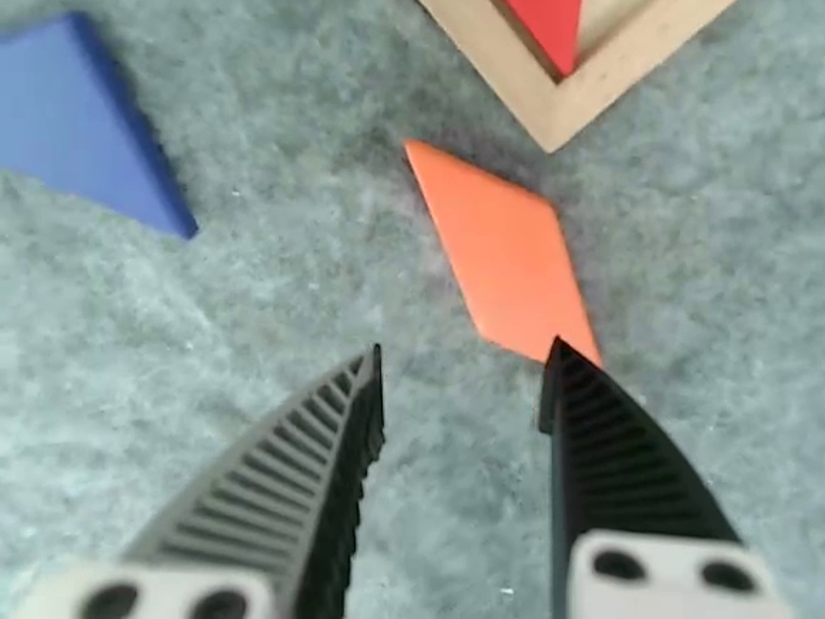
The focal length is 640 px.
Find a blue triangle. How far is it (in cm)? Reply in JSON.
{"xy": [74, 131], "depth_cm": 12.7}
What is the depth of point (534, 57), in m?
0.125
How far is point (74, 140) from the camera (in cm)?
12.7
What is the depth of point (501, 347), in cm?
16.0
